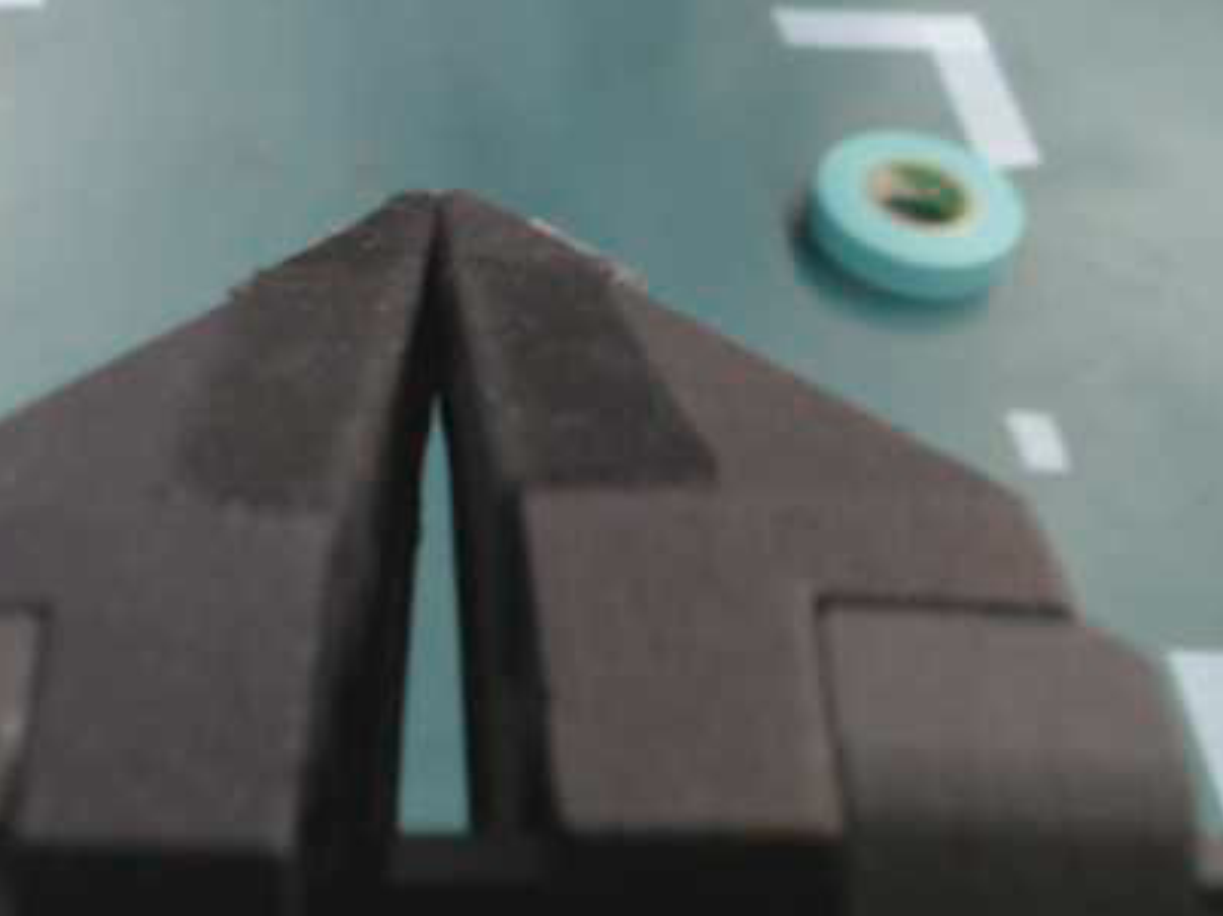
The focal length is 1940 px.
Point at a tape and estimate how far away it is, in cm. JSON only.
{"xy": [914, 217], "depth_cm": 49.4}
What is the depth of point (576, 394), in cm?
9.8
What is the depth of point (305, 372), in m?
0.103
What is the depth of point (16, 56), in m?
0.527
